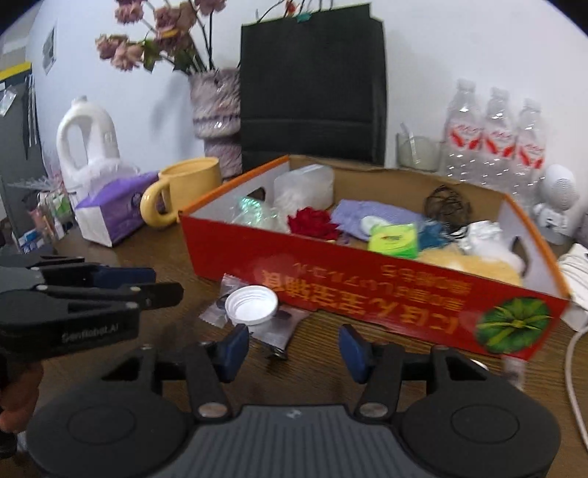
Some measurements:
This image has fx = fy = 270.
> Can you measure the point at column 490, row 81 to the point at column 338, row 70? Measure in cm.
Roughly 27.5cm in a straight line.
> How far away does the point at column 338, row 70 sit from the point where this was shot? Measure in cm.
The point at column 338, row 70 sits about 33.3cm away.
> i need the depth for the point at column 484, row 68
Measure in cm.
The camera is 28.7cm from the point at column 484, row 68.
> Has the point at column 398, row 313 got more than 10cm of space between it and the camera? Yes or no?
yes
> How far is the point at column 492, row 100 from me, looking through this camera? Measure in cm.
It's about 30.1cm away.
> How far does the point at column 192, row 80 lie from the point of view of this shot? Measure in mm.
Estimated at 438mm.
